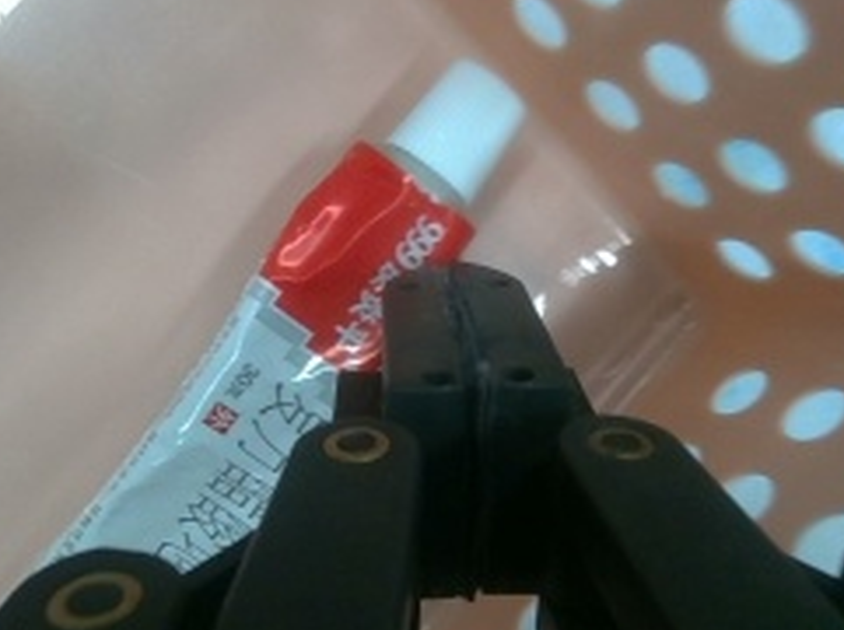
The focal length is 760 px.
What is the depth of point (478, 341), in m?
0.082
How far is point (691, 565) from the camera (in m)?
0.056
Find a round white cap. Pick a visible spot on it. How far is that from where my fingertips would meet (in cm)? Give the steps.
Where the fingertips would meet: at (440, 345), depth ~ 10.8 cm
Round white cap: at (460, 127), depth ~ 10.4 cm
Forward = object depth - fingertip depth = 10.4 - 10.8 = -0.4 cm
Right of the fingertips ~ 0.3 cm
Down from the fingertips ~ -3.0 cm
Total distance = sqrt(forward**2 + right**2 + down**2) = sqrt((-0.4)**2 + 0.3**2 + (-3.0)**2) = 3.0 cm
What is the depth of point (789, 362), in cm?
10.8
